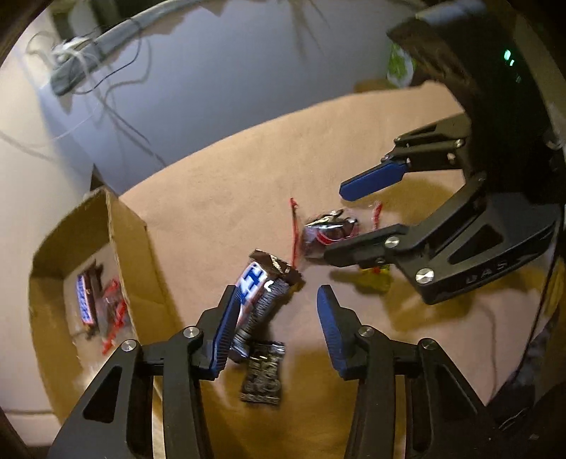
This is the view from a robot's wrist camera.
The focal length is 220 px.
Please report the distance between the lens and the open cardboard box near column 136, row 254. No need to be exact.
roughly 0.16 m
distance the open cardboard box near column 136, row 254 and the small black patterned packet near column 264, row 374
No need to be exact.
roughly 0.14 m
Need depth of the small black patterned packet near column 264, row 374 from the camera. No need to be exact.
roughly 0.14 m
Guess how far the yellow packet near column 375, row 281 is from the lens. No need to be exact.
roughly 0.15 m
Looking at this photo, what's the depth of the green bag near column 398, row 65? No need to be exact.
roughly 0.55 m
